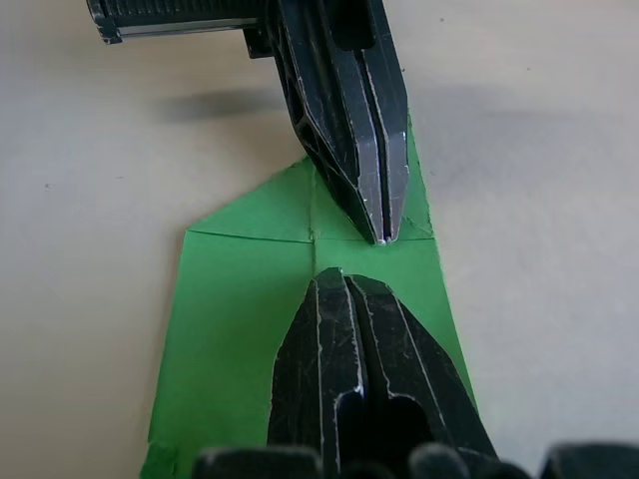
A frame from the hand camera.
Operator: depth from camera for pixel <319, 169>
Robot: The camera is 11.0 cm from pixel <319, 169>.
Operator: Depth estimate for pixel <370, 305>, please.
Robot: I'd estimate 7.4 cm.
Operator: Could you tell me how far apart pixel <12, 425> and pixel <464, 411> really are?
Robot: Best guess: 9.2 cm.
